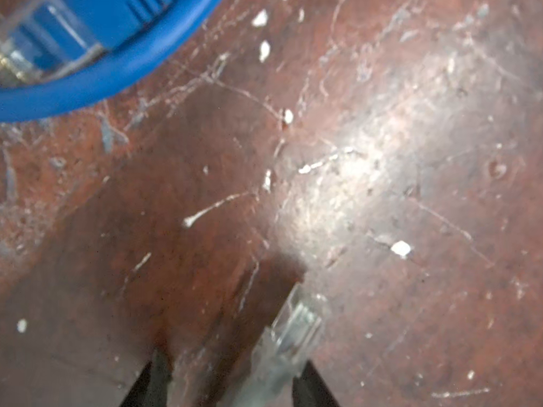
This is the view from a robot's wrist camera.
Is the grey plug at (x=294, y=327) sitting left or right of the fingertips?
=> Easy: right.
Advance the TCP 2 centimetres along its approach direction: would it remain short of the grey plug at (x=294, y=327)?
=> No
